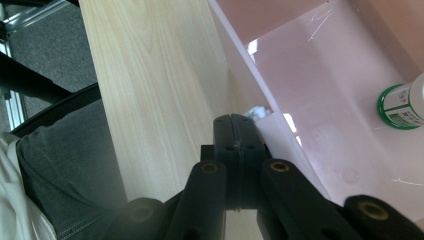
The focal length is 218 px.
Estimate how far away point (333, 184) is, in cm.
19.1
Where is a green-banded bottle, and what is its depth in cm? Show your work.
Location: (402, 107)
Opposite edges: (400, 84), (400, 129)
Size in the image = 129 - 84 = 45 px
Physical size ~ 3.8 cm
Distance from the camera = focal length * physical size / size in the image = 218 * 3.8 / 45 = 18.4 cm
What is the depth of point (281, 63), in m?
0.213
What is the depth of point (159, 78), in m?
0.237
